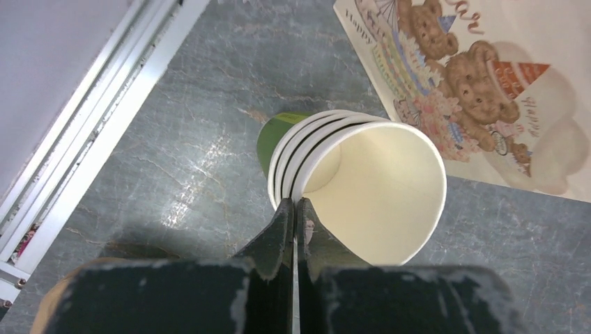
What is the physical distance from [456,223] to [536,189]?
0.614ft

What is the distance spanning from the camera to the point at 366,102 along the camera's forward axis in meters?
0.345

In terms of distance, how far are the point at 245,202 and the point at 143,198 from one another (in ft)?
0.358

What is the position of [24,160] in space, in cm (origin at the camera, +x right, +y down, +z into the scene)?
(-28.8, -0.8, 31.2)

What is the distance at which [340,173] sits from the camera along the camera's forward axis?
0.234 metres

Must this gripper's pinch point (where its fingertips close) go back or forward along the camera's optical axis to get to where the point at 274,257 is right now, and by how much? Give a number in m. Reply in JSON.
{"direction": "back", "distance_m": 0.071}

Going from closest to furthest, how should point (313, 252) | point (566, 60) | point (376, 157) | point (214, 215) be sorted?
point (313, 252) → point (566, 60) → point (376, 157) → point (214, 215)

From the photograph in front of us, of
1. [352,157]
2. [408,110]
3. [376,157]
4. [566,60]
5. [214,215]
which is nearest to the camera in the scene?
[566,60]

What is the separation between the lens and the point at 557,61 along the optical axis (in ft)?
0.486

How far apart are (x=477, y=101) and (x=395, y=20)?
0.312ft

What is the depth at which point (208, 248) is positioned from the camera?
13.34 inches

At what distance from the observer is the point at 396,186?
19.2 centimetres

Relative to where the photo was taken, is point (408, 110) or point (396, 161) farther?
point (408, 110)

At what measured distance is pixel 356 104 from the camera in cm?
34.3

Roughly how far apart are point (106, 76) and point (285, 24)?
19.5 cm

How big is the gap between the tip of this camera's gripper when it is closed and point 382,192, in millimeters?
76

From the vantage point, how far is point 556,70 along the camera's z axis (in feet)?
0.495

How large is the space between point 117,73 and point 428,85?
307 mm

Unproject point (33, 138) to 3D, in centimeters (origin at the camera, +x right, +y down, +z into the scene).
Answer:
(-27.7, -3.0, 30.9)

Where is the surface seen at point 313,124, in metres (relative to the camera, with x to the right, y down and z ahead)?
(0.007, -0.025, 0.173)

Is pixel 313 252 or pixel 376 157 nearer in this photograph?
pixel 313 252

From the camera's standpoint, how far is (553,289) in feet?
1.353

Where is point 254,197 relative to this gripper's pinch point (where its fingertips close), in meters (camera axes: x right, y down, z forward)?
(-0.049, 0.014, 0.190)

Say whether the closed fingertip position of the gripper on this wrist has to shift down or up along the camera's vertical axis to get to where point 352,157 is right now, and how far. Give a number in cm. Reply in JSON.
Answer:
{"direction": "up", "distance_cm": 2.6}

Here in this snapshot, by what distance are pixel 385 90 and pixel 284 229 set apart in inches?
10.58

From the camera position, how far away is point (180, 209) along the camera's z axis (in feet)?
1.081

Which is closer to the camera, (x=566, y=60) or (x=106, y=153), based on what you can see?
(x=566, y=60)
